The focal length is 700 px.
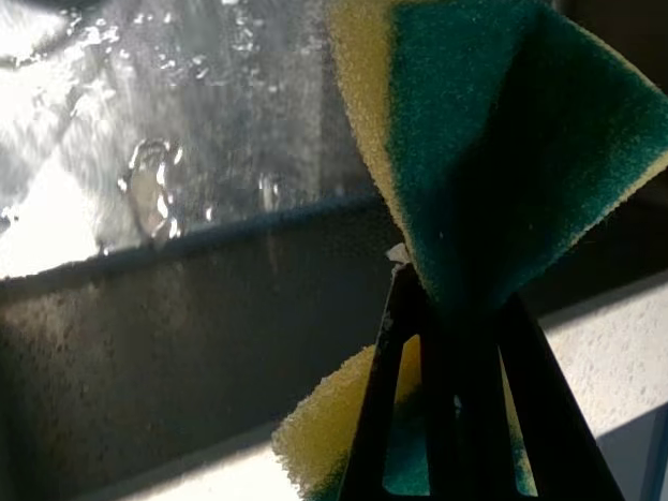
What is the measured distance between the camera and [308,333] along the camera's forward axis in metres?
0.40

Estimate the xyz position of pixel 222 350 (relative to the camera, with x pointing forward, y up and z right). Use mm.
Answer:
(385, -55, -60)

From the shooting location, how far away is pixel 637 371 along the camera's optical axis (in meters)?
0.45

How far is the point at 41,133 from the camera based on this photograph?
43.4 cm

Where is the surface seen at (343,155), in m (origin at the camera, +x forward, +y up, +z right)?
(0.529, 0.070, 0.009)

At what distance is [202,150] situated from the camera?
1.580 ft

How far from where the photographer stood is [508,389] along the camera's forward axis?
0.10m

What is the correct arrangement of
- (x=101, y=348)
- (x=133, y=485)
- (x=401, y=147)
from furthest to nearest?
(x=101, y=348), (x=133, y=485), (x=401, y=147)

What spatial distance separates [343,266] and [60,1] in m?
0.23

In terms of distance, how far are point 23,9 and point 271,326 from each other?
224 mm

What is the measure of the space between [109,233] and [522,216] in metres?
0.41

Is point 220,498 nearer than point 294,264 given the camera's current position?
Yes

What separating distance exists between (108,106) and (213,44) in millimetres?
78

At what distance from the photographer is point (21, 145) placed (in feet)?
1.41

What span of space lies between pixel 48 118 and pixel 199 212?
109 mm

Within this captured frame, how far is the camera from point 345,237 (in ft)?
1.65

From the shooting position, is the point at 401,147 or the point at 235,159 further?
the point at 235,159

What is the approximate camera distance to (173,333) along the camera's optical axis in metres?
0.40

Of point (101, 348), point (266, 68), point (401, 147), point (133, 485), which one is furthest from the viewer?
point (266, 68)

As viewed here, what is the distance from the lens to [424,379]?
0.10 meters

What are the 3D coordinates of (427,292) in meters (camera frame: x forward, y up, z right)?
(0.106, -0.007, 0.015)

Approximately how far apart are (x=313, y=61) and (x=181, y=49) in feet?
0.30

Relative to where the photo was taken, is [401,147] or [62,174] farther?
[62,174]
